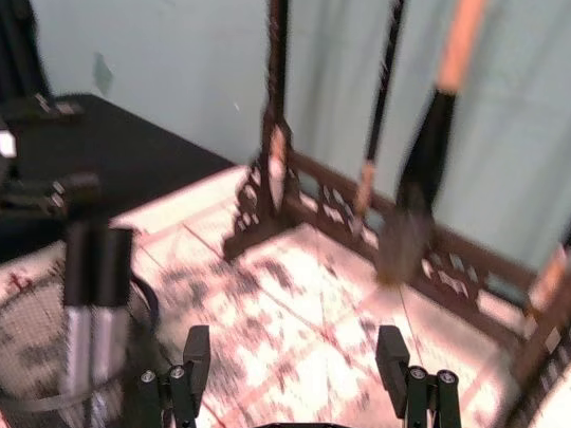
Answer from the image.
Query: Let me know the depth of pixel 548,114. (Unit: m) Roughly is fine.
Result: Maybe 0.31m.
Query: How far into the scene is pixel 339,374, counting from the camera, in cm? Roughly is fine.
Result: That's 30cm.
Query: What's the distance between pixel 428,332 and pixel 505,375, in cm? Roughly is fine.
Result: They're about 6cm apart.
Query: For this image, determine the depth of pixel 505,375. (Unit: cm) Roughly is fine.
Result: Somewhere near 30cm.
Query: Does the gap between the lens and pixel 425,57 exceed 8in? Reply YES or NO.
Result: YES
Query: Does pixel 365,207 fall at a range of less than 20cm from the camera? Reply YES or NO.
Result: NO
